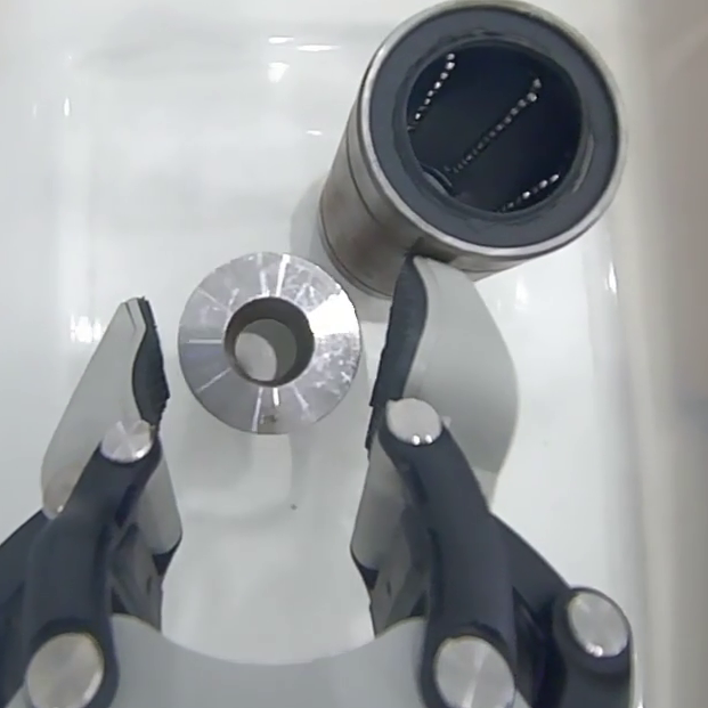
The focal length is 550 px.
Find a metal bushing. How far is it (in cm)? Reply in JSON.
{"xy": [481, 149], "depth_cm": 12.1}
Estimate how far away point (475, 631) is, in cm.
6.0
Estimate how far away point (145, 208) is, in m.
0.166
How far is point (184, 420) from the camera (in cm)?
15.9
